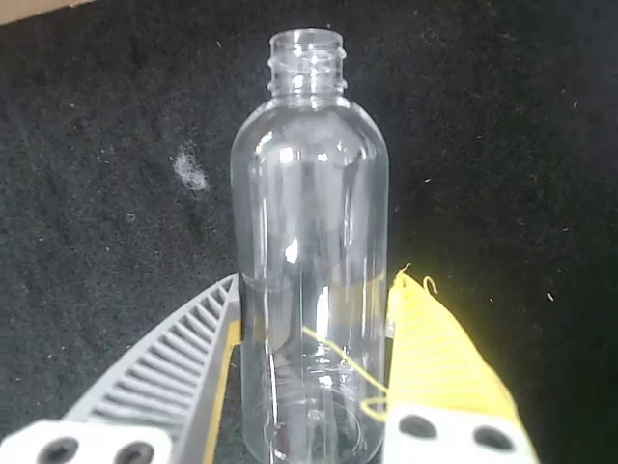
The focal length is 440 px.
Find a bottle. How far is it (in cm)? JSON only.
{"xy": [310, 159], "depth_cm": 10.5}
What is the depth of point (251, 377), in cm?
12.0
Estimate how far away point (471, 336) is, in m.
0.146
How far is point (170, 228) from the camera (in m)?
0.150
